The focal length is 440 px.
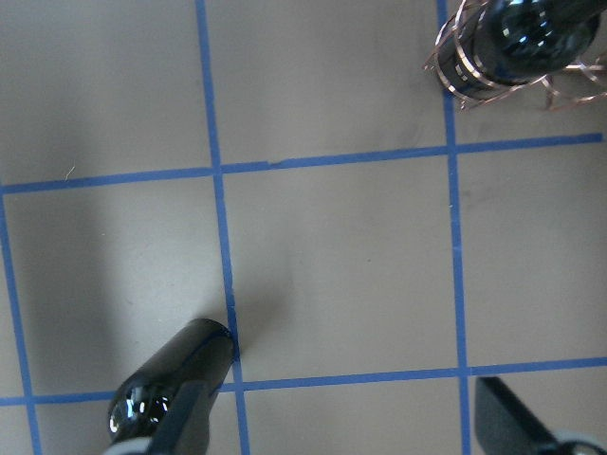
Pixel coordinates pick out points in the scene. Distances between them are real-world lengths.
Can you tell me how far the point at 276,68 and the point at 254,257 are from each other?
19.6 centimetres

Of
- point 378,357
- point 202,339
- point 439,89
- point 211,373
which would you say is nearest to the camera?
point 211,373

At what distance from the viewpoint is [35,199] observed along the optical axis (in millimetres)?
470

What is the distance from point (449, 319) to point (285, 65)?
1.038 feet

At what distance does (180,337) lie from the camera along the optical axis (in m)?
0.414

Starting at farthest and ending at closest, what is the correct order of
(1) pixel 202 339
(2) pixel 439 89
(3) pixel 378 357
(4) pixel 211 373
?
(3) pixel 378 357 → (2) pixel 439 89 → (1) pixel 202 339 → (4) pixel 211 373

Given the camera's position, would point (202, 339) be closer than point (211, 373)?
No

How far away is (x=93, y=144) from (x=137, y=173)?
5.5 cm

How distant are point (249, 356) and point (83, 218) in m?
0.232

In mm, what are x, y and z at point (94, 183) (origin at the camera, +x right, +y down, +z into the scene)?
(-223, -47, 467)

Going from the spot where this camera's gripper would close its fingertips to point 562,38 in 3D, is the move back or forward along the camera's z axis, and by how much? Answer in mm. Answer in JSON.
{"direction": "forward", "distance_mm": 114}

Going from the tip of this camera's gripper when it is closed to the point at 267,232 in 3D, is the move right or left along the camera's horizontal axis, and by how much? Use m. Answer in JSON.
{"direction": "left", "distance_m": 0.052}

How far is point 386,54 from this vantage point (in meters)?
0.445

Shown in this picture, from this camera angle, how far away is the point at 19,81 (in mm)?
457

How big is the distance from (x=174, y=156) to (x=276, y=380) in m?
0.264

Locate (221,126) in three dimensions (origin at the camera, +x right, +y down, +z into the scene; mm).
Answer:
(-87, -105, 457)

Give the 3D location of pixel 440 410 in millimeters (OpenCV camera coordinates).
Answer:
(147, 200, 480)

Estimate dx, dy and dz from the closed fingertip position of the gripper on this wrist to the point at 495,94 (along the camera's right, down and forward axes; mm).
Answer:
(149, -170, 212)

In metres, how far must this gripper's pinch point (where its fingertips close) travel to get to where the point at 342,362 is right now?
0.332

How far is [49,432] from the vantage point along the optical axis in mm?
496

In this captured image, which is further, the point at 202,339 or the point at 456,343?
the point at 456,343

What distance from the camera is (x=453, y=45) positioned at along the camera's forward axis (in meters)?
0.358

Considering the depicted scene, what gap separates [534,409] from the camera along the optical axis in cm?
47.7

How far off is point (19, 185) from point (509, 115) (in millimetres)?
518

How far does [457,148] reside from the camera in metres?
0.453

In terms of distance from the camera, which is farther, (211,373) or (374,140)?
(374,140)

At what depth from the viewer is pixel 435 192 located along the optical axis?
0.458 metres
